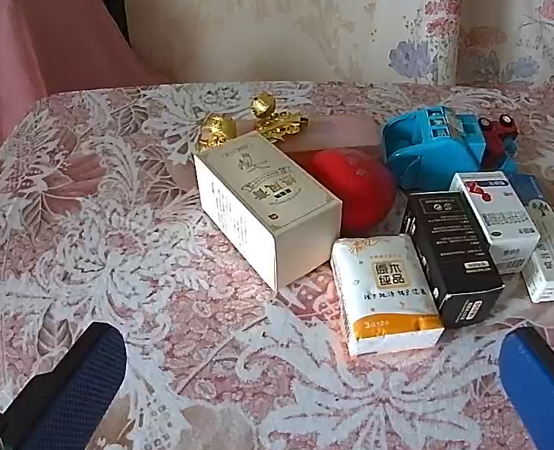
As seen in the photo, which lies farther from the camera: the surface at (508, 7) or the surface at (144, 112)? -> the surface at (508, 7)
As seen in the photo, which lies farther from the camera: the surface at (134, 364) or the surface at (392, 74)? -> the surface at (392, 74)
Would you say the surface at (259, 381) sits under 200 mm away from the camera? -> no
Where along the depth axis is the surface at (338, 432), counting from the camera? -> approximately 221 mm
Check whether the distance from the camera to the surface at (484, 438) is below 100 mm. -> no
